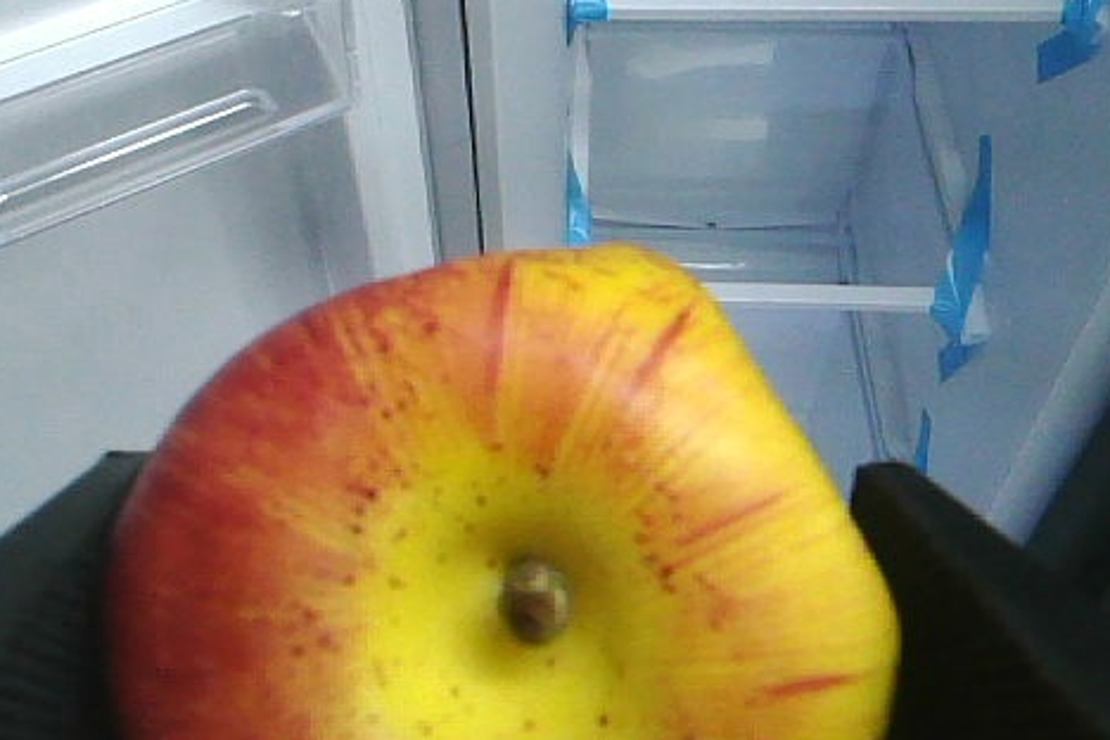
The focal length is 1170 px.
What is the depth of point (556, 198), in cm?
73.5
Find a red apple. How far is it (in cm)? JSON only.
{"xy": [504, 587], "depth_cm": 9.5}
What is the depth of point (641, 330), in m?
0.099
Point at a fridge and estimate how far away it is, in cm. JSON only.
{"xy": [781, 8], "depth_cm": 65.3}
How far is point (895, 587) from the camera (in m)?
0.102
